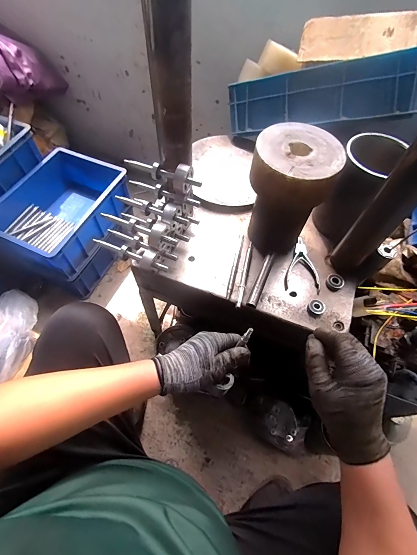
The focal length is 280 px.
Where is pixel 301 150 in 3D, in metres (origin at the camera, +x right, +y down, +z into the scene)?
(0.156, -0.213, 0.472)

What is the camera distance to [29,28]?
106.6 cm

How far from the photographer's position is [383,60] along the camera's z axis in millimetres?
569

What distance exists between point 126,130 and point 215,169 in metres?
0.78

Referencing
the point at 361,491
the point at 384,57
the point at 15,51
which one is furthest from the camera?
the point at 15,51

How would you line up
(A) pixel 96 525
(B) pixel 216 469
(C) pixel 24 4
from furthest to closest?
(C) pixel 24 4 → (B) pixel 216 469 → (A) pixel 96 525

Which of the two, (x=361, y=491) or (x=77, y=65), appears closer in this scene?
(x=361, y=491)

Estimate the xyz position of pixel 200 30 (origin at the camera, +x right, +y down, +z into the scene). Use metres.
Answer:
(-0.024, -0.753, 0.860)

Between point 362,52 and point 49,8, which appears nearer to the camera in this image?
point 362,52

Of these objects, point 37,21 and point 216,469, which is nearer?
point 216,469

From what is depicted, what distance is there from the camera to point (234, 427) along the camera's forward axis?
83.8 cm

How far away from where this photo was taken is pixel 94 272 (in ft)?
3.33

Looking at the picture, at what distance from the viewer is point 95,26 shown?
953 mm

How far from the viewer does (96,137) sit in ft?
4.38

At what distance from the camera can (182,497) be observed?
1.241ft

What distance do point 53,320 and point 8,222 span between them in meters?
0.61

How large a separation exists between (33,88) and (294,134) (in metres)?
0.99

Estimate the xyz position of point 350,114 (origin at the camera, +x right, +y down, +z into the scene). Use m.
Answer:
(0.317, -0.366, 0.633)

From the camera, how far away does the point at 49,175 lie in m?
1.00

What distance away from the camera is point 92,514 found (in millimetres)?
305

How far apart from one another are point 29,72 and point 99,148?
0.44 meters

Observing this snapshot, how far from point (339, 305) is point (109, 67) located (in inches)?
45.61

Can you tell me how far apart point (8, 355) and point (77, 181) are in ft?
2.24
